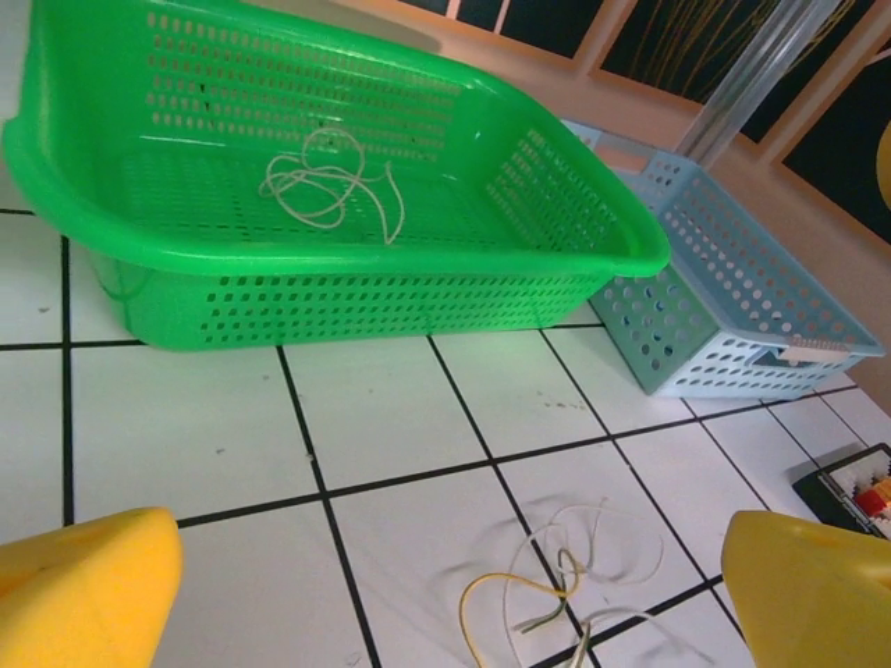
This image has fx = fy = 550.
Which horizontal and vertical shift centers the end effector on the green basket at <159, 105> (cm)? Roughly is fine. Format: JSON Count right and down as positive.
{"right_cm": -20, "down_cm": -5}
L/R offset to the blue basket at <710, 333> from the tips (cm)? Roughly is fine. Format: JSON Count right as positive.
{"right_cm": 17}
Still short of the blue basket at <710, 333> after the jaws advance 20 cm straight ahead? Format: JSON
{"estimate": true}
